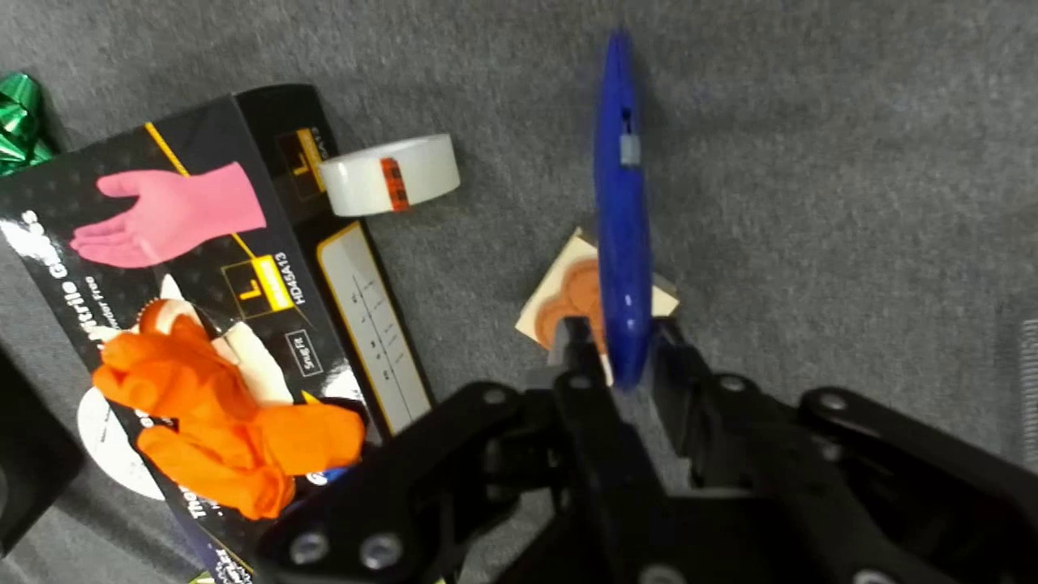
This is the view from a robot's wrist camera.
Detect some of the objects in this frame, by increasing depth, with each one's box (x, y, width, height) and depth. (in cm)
1. white tape roll: [320, 134, 140, 83]; 22.6 cm
2. orange rubber glove: [93, 306, 272, 213]; 25.2 cm
3. clear ruler: [317, 221, 114, 213]; 26.3 cm

